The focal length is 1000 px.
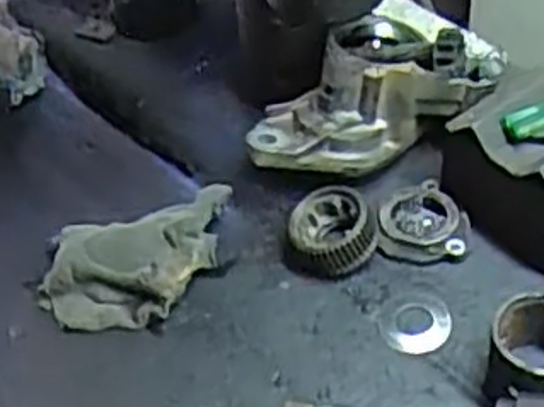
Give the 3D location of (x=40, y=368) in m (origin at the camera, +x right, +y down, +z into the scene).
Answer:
(-0.165, 0.118, 0.724)

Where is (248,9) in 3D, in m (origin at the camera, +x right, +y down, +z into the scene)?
(-0.019, -0.161, 0.839)

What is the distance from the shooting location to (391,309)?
0.715 m

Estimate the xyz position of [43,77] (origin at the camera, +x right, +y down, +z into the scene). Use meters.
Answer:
(-0.209, -0.115, 0.940)

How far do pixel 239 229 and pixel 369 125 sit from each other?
0.130 m

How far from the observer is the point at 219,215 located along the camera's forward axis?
775 millimetres

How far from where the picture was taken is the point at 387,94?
0.769 metres

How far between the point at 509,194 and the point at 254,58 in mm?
285

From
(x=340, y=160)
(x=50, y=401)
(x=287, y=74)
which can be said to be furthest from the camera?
(x=287, y=74)

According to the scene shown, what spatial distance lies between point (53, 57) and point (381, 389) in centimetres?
50.9

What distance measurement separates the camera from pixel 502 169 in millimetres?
713

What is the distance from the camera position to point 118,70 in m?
0.975

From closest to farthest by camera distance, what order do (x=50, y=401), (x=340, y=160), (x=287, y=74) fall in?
(x=50, y=401) → (x=340, y=160) → (x=287, y=74)

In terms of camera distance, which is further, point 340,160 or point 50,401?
point 340,160

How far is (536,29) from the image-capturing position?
41.03 inches

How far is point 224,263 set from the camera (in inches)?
30.45

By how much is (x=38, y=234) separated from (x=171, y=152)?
0.139 meters

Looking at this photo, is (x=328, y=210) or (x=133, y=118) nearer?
(x=328, y=210)

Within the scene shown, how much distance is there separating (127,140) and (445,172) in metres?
0.295

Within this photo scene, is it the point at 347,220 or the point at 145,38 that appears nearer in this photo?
the point at 347,220

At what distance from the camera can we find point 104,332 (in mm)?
740

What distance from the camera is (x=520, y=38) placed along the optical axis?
105.1 centimetres

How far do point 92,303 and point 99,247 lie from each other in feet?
0.143
